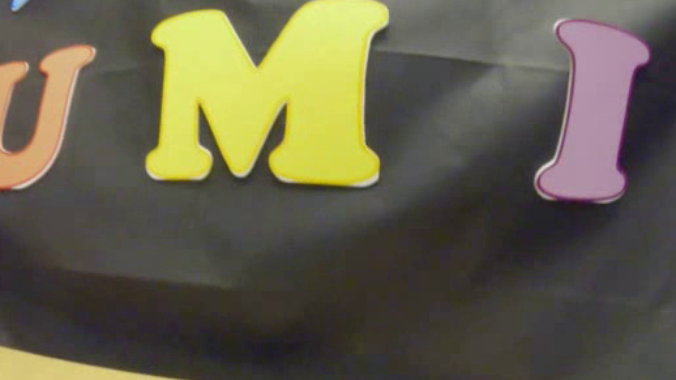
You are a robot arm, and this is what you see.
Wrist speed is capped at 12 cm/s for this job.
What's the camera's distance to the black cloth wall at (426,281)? 56.9 cm
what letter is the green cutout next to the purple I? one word Yellow
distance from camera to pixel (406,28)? 55.8 cm
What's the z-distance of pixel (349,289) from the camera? 57.7 cm
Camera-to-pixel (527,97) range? 53.1 cm
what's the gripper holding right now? nothing visible, no gripper in view
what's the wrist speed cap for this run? 12 cm/s
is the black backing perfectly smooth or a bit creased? a bit creased
